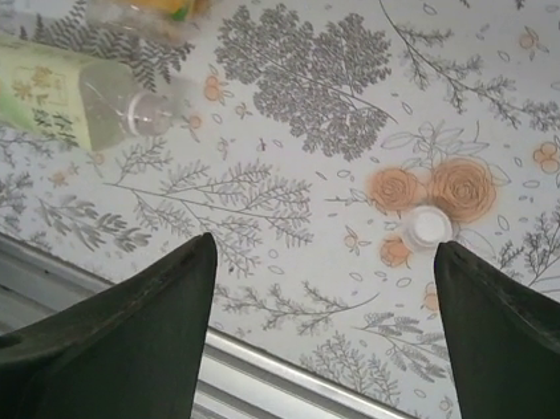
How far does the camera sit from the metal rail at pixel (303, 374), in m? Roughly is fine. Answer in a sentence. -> The distance from the camera to the metal rail at pixel (303, 374) is 0.36 meters.
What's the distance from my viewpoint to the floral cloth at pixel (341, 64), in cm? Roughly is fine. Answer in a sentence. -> The range from the camera to the floral cloth at pixel (341, 64) is 32 centimeters.
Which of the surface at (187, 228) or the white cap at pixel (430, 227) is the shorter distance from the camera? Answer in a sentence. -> From the camera's viewpoint, the closer of the surface at (187, 228) and the white cap at pixel (430, 227) is the white cap at pixel (430, 227).
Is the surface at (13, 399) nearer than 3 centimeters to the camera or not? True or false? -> false
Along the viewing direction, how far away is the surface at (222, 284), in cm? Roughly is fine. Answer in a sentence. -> The distance between the lens and the surface at (222, 284) is 38 centimeters.
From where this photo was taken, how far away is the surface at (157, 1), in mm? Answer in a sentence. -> The camera is separated from the surface at (157, 1) by 312 millimeters.
